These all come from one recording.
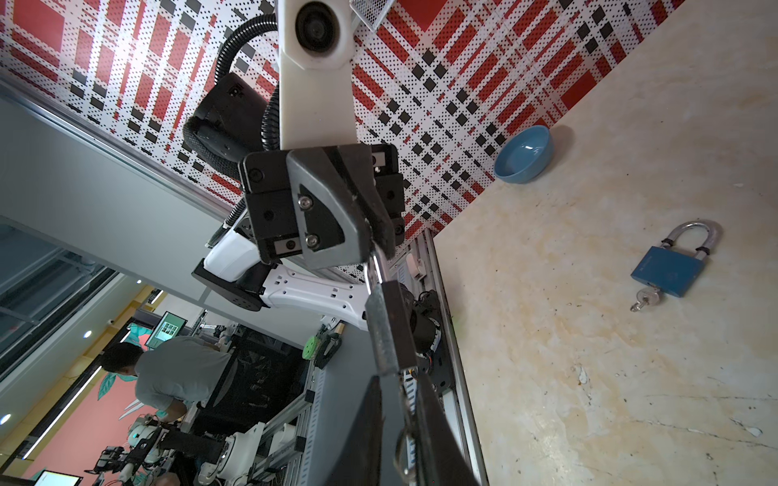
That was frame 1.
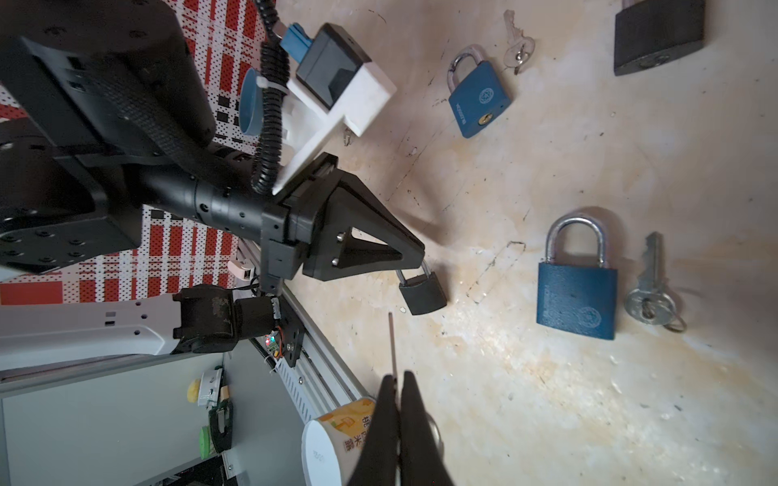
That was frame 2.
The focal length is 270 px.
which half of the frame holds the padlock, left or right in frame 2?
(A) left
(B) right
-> (B) right
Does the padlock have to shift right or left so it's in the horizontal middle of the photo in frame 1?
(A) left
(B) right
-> (A) left
